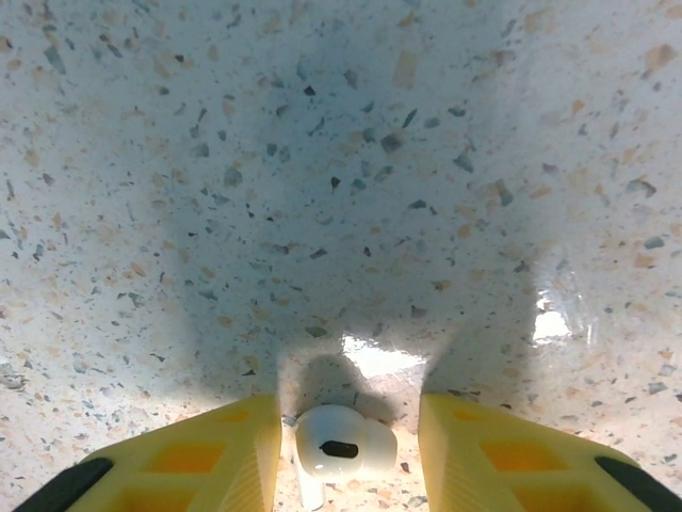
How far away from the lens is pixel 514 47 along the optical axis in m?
0.062

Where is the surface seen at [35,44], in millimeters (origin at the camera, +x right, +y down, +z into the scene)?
(-53, -37, 71)

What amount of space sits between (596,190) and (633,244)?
0.012 meters

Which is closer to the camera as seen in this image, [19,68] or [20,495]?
[19,68]

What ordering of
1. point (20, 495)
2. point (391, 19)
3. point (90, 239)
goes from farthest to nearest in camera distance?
point (20, 495)
point (90, 239)
point (391, 19)

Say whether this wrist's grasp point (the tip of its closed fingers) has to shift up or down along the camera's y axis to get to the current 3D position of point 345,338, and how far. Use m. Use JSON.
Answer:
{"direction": "up", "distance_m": 0.018}

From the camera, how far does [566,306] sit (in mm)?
78

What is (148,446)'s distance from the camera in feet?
0.222

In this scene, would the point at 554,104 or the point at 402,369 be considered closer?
the point at 554,104

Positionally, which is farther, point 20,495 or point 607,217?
point 20,495

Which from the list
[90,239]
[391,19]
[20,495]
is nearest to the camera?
[391,19]

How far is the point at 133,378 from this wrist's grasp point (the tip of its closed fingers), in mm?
52

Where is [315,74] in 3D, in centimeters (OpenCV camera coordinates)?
(-0.4, -3.0, 6.7)

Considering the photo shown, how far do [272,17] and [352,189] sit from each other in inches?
1.18

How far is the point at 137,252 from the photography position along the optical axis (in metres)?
0.085

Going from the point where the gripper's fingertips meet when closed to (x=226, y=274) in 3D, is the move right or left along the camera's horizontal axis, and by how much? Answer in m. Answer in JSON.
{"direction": "left", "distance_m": 0.025}

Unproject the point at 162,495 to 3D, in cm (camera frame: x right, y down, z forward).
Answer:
(-2.5, 3.3, 5.8)

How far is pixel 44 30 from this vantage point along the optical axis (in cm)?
7.0

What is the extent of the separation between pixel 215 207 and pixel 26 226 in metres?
0.043

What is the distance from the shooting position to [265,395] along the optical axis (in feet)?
0.286

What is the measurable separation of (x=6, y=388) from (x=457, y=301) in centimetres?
11.4

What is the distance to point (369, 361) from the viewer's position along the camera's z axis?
0.290 feet

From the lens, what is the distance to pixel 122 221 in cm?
8.3

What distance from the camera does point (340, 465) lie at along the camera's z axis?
0.091 metres

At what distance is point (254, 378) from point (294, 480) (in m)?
0.033

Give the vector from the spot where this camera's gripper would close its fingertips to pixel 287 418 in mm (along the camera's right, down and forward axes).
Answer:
(-14, 3, 5)
